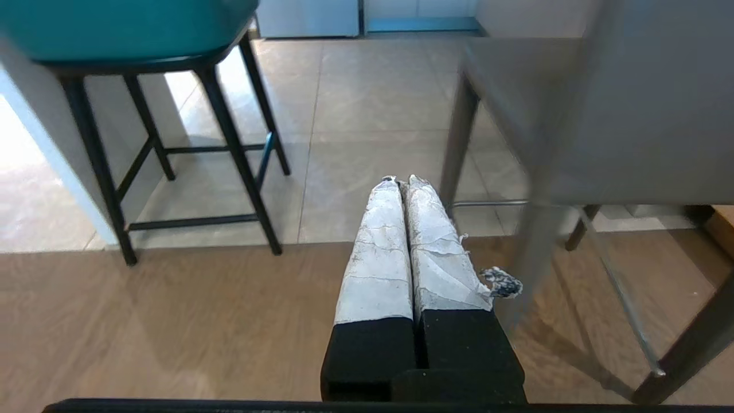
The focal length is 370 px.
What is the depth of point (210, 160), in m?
1.331
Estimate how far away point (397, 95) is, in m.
1.717
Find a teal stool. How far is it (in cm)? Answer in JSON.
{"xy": [90, 38], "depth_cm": 60.2}
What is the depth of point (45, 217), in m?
1.123
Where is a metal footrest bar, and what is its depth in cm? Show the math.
Pixel: (248, 217)
Edges: (128, 227), (257, 217)
Size in pixels = sqrt((257 - 128)**2 + (227 - 217)**2) = 129 px
Actual size ~ 32.2 cm
Distance from the camera = focal length * actual size / size in pixels = 370 * 32.2 / 129 = 92.4 cm
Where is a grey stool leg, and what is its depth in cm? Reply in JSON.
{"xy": [467, 99], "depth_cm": 70.3}
